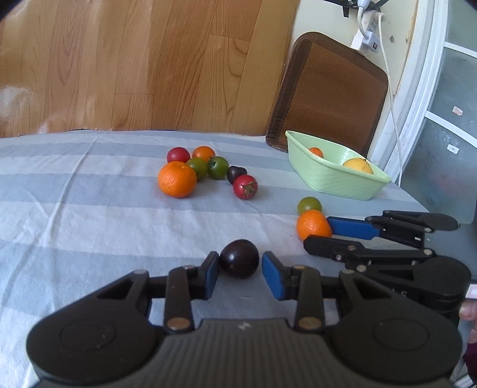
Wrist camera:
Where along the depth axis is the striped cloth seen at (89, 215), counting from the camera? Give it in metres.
0.169 metres.
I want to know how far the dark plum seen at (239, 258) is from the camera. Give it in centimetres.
Roughly 14.5 centimetres.
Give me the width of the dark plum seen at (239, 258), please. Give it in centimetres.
Something like 2.7 centimetres.
